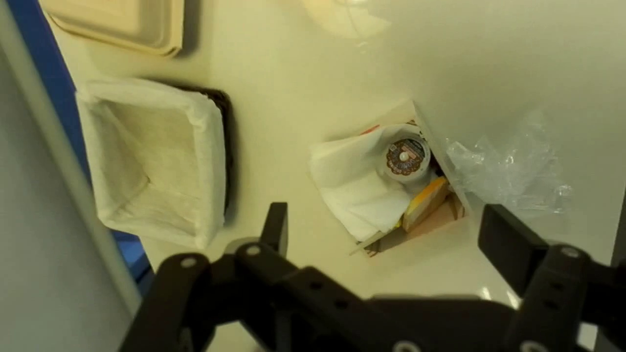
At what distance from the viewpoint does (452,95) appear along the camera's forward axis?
1.270 ft

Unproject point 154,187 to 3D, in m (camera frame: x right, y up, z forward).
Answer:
(-0.208, -0.013, 0.466)

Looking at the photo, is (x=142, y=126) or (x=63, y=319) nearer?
(x=142, y=126)

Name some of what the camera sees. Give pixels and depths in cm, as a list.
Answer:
- round pod (405, 157): 36.4 cm
- cloth-lined dark basket (210, 161): 36.5 cm

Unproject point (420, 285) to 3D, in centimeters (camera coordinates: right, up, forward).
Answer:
(14.6, -15.0, 49.9)

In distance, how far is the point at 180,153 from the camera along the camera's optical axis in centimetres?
43.1

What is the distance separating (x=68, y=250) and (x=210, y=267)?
59.8 centimetres

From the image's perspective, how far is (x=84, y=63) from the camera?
1.463 ft

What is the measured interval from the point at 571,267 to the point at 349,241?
1.277ft

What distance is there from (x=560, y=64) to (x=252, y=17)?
12.56 inches

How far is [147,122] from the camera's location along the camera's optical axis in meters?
0.406

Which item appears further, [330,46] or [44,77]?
[44,77]

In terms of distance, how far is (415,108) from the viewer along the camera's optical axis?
0.395 metres

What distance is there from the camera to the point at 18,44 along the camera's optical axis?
1.467ft

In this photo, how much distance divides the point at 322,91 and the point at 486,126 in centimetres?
18.6

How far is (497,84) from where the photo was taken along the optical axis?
375 mm

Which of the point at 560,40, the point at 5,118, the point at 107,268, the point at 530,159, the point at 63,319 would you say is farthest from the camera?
the point at 107,268

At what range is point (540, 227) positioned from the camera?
1.421 ft
